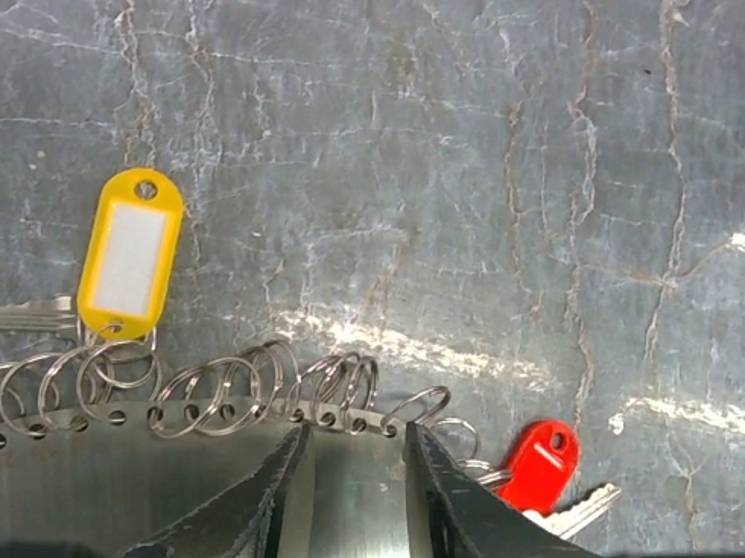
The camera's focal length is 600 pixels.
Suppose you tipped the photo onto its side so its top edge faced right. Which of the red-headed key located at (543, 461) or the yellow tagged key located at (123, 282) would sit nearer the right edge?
The yellow tagged key.
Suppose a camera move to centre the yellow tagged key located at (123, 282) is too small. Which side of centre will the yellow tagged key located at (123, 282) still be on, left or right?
Left.
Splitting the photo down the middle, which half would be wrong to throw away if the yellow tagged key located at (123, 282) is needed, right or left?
Left.
